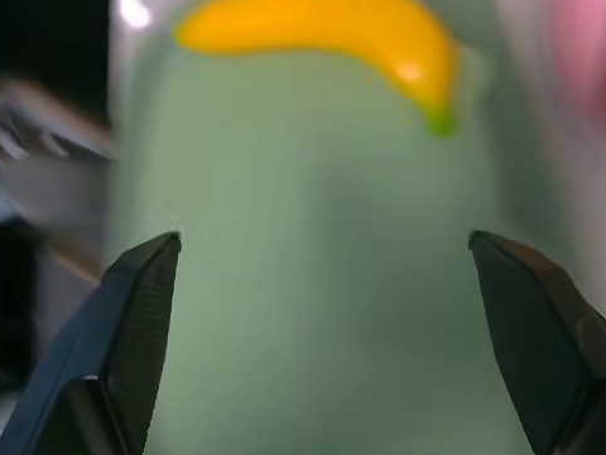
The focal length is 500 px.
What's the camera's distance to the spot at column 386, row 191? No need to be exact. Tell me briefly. Looks like 24cm.
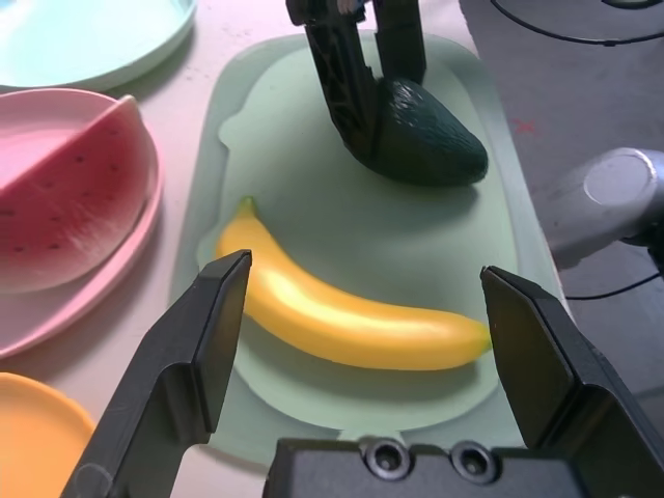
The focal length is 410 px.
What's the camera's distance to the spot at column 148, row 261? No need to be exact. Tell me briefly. Looks like 25cm.
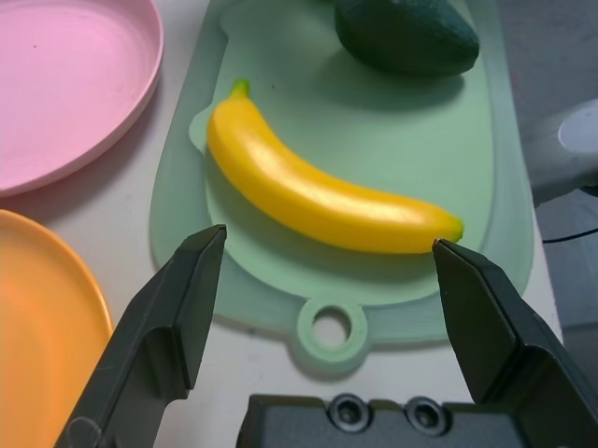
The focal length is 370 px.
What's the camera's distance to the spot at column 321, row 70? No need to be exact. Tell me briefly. Looks like 26cm.
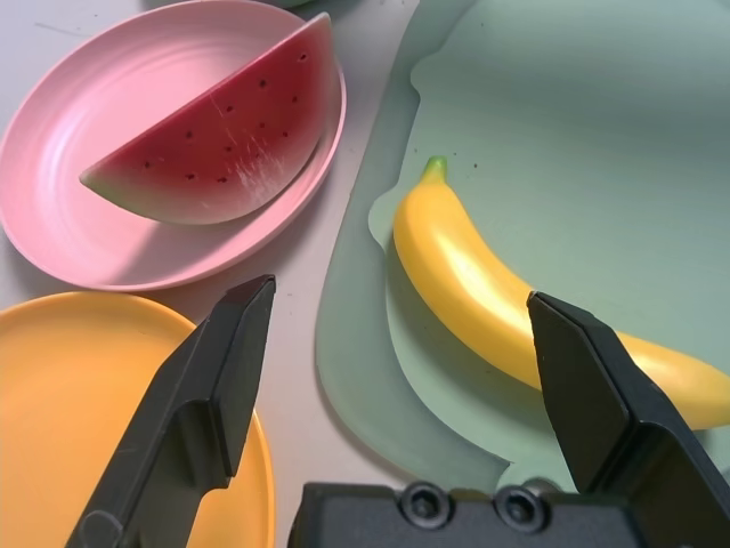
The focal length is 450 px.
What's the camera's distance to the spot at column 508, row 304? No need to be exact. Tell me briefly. Looks like 18cm.
